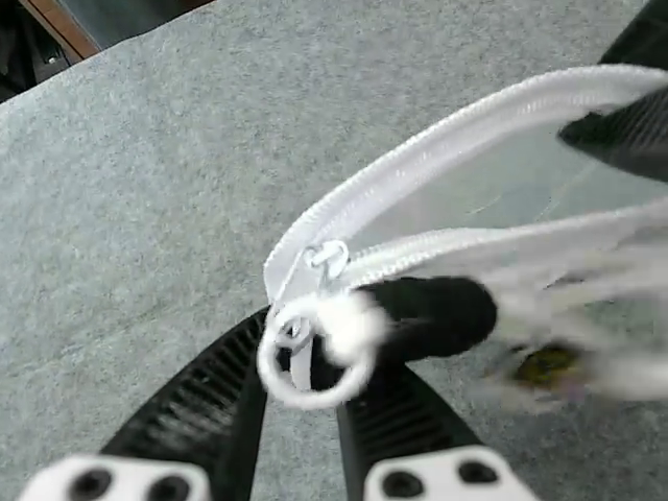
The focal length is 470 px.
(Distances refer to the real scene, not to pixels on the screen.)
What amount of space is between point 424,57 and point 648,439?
1.016 feet

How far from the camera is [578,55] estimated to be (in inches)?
14.31

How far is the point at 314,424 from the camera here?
1.009 feet

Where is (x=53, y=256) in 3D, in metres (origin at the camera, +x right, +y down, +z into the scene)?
(-0.225, 0.010, 0.398)

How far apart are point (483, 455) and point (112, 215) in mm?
386

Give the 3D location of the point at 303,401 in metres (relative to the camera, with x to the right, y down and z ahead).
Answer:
(-0.004, 0.035, 0.104)

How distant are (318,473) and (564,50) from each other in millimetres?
356

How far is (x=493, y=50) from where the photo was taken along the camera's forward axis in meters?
0.38

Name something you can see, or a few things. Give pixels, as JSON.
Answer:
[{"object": "yellow tag", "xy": [542, 366]}, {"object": "zipper slider", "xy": [329, 257]}]

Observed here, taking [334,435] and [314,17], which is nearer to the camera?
[334,435]

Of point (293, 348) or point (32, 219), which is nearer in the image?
point (293, 348)

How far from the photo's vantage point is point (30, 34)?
64.47 inches

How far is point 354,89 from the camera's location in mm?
396

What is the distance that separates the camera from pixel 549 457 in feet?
0.90

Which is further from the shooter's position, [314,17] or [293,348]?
[314,17]

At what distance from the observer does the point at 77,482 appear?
0.236ft

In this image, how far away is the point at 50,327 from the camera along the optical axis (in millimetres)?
374

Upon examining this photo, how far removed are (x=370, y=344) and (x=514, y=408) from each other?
0.23 metres
